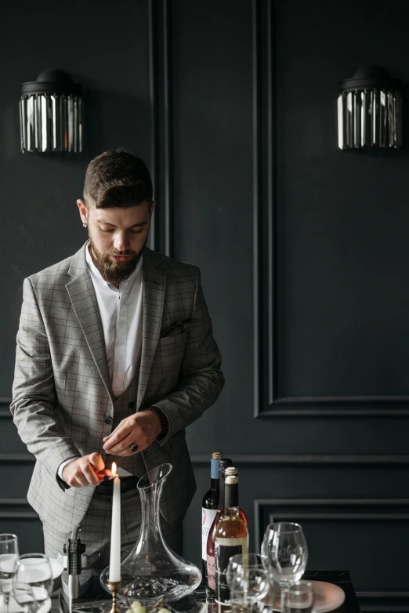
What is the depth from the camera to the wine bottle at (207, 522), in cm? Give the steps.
Edges: (216, 452), (204, 578)
Actual span across the line of sight ≈ 27.8 cm
Apparent span = √((216 − 204)² + (578 − 452)²) = 127 px
Focal length ≈ 760 px
Distance = focal length × actual span / apparent span = 760 × 27.8 / 127 = 166.4 cm
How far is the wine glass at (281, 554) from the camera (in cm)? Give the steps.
Edges: (284, 521), (284, 587)
Actual span across the line of sight ≈ 12.1 cm
Apparent span = 587 − 521 = 66 px
Distance = focal length × actual span / apparent span = 760 × 12.1 / 66 = 139.3 cm
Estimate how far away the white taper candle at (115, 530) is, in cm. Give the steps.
Edges: (115, 463), (115, 582)
Actual span across the line of sight ≈ 21.3 cm
Apparent span = 582 − 463 = 119 px
Distance = focal length × actual span / apparent span = 760 × 21.3 / 119 = 136.0 cm
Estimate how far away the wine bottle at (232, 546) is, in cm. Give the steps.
Edges: (230, 473), (229, 604)
Actual span across the line of sight ≈ 25.1 cm
Apparent span = √((230 − 229)² + (604 − 473)²) = 131 px
Distance = focal length × actual span / apparent span = 760 × 25.1 / 131 = 145.6 cm
